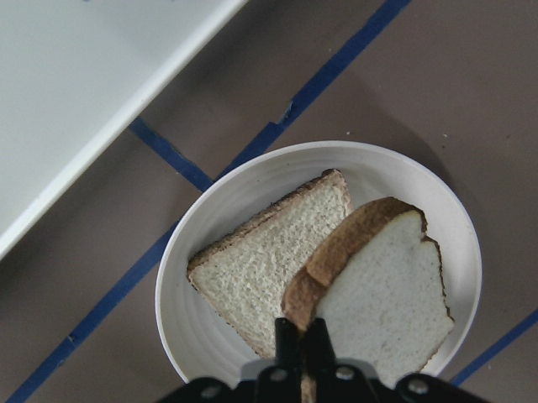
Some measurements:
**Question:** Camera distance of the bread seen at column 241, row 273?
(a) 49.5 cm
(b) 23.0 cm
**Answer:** b

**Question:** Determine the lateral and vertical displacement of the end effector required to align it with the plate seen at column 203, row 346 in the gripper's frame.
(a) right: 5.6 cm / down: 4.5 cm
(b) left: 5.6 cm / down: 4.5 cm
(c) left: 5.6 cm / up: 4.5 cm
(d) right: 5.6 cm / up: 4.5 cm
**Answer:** b

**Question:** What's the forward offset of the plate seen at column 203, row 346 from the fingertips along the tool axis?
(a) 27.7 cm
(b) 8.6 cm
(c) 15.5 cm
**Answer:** b

